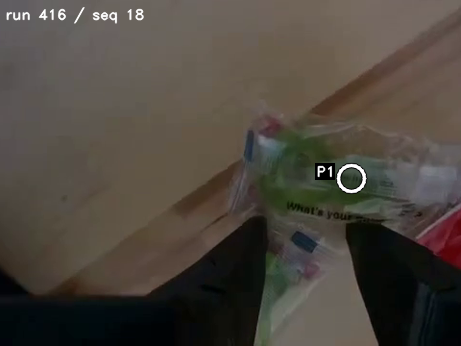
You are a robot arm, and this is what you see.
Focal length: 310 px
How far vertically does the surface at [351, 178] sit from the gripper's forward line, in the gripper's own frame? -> 0.022 metres up.
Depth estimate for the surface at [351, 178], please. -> About 0.097 metres.
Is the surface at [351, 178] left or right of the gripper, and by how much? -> 0.014 metres right.
